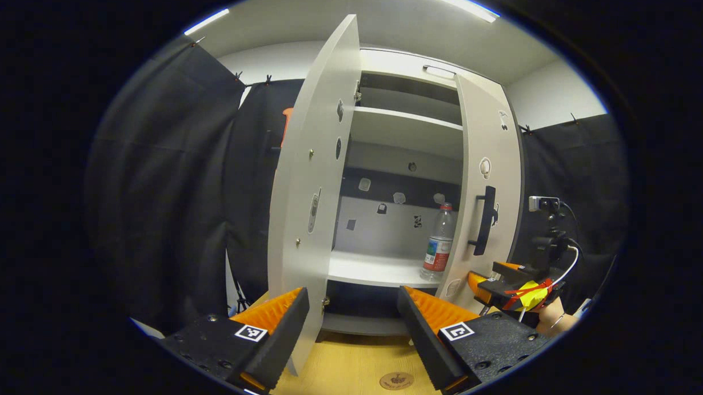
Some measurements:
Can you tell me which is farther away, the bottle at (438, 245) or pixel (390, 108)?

pixel (390, 108)

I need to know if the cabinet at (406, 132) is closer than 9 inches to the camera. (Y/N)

N

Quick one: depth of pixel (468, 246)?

11.4 inches

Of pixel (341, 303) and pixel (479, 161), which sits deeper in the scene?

pixel (341, 303)

